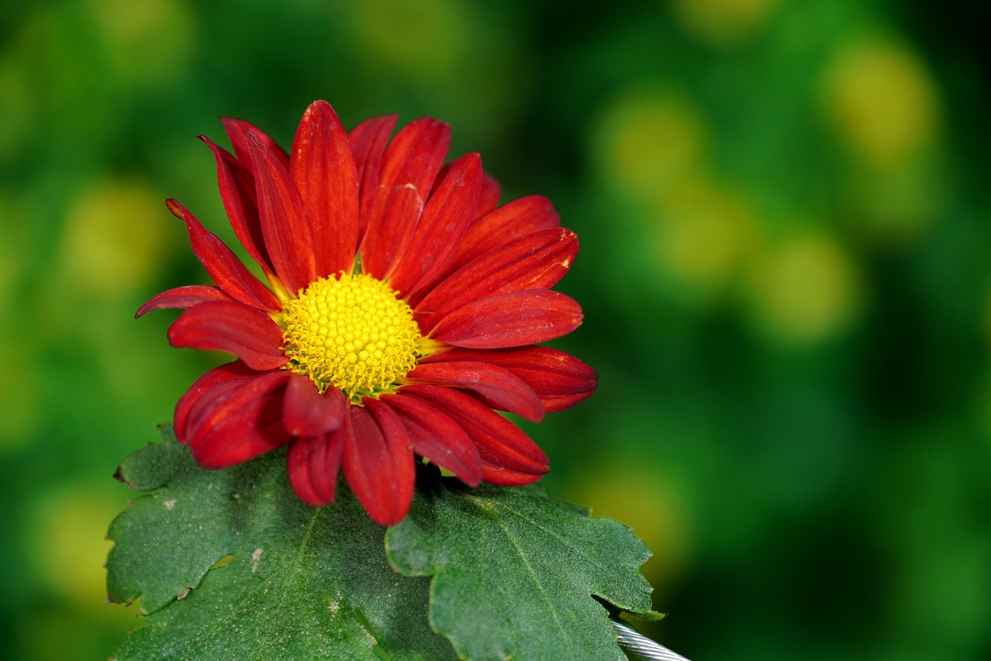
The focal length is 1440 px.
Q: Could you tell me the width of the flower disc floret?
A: Approximately 1.5 centimeters.
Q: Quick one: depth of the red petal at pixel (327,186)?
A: Approximately 15.9 centimeters.
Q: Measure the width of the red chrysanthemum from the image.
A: Approximately 4.8 centimeters.
